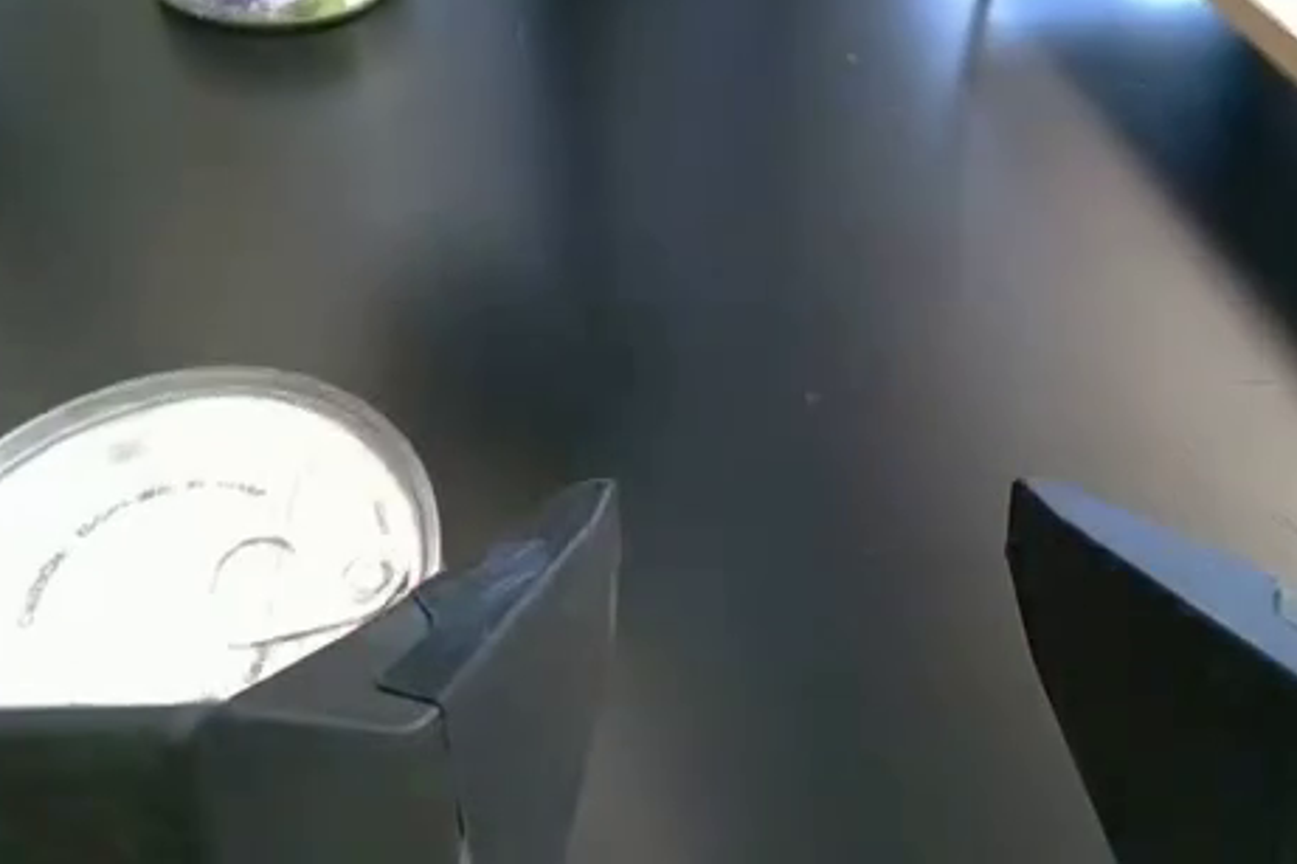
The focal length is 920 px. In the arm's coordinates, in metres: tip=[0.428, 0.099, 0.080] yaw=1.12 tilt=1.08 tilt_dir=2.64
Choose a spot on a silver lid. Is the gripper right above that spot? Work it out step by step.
Silver lid: at (133, 553)
Spot straight below the gripper: (744, 758)
Gap right in the image ≈ -0.106 m
Gap up in the image ≈ 0.017 m
Image right, in the arm's axes = (cos(yaw), sin(yaw)) = (cos(1.12), sin(1.12)) = (0.436, 0.900)
Image up, in the arm's axes = (-sin(yaw), cos(yaw)) = (-0.900, 0.436)
Move = gap right * image right + gap up * image up = -0.106 * (0.436, 0.900) + 0.017 * (-0.900, 0.436) = (-0.062, -0.088) m
New position = tip + move = (0.428, 0.099) + (-0.062, -0.088) = (0.366, 0.011) m
Length of the move = sqrt((-0.062)^2 + (-0.088)^2) = 0.108 m
Lined up (within 0.02 m)? 0.108 >= 0.02, so no
